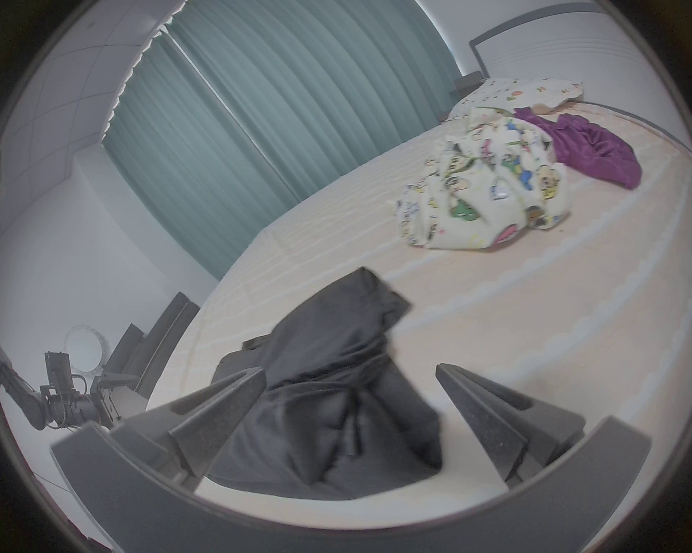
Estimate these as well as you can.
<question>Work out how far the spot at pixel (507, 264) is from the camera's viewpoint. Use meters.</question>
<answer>roughly 0.151 m</answer>
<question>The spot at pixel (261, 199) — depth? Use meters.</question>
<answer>roughly 1.542 m</answer>
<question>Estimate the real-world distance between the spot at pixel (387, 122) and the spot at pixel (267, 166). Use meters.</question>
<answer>roughly 1.015 m</answer>
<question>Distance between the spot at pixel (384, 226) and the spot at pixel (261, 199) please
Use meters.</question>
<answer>roughly 1.591 m</answer>
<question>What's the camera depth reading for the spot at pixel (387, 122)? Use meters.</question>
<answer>roughly 1.123 m</answer>
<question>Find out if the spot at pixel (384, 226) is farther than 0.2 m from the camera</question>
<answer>yes</answer>
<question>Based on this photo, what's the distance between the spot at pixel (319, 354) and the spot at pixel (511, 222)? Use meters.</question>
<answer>roughly 0.228 m</answer>
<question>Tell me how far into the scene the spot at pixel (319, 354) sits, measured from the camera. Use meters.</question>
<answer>roughly 0.168 m</answer>
